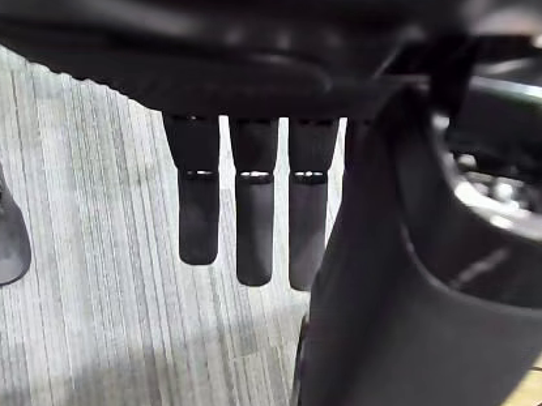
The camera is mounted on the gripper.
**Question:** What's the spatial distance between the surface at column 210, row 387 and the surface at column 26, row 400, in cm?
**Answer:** The distance is about 24.6 centimeters.

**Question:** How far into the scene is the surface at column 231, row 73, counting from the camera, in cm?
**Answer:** The camera is 5.3 centimeters from the surface at column 231, row 73.

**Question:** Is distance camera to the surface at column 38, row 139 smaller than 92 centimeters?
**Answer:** yes

